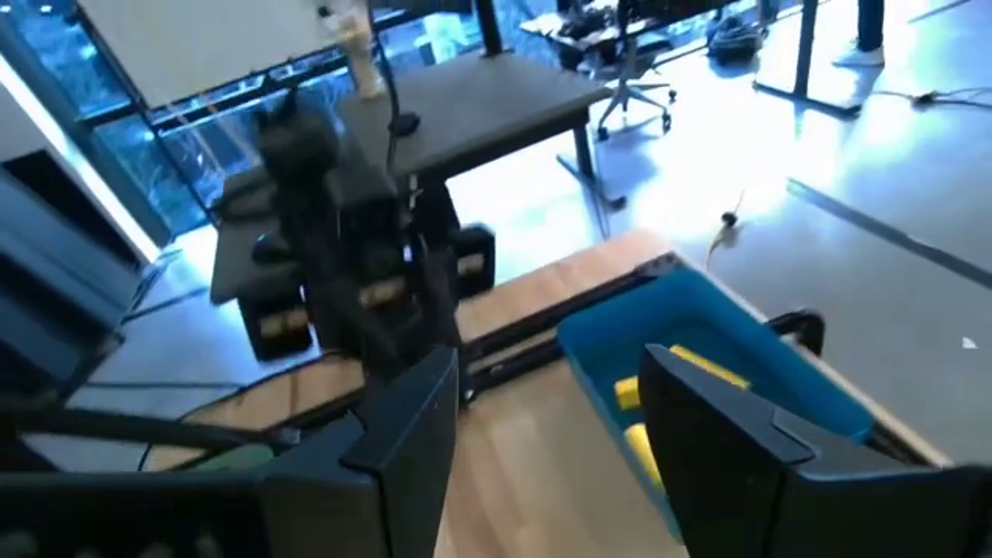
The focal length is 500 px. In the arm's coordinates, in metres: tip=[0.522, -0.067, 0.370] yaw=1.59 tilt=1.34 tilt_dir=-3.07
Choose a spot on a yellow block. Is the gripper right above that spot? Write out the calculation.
Yellow block: at (631, 434)
Spot straight below the gripper: below the image
Gap right in the image ~ 0.032 m
Gap up in the image ~ 0.235 m
Image right, in the arm's axes = (cos(yaw), sin(yaw)) = (cos(1.59), sin(1.59)) = (-0.019, 1.000)
Image up, in the arm's axes = (-sin(yaw), cos(yaw)) = (-1.000, -0.019)
Move = gap right * image right + gap up * image up = 0.032 * (-0.019, 1.000) + 0.235 * (-1.000, -0.019) = (-0.236, 0.028) m
Goal = tip + move = (0.522, -0.067) + (-0.236, 0.028) = (0.286, -0.039) m
Length of the move = sqrt((-0.236)**2 + 0.028**2) = 0.238 m
Lined up (within 0.02 m)? 0.238 >= 0.02, so no
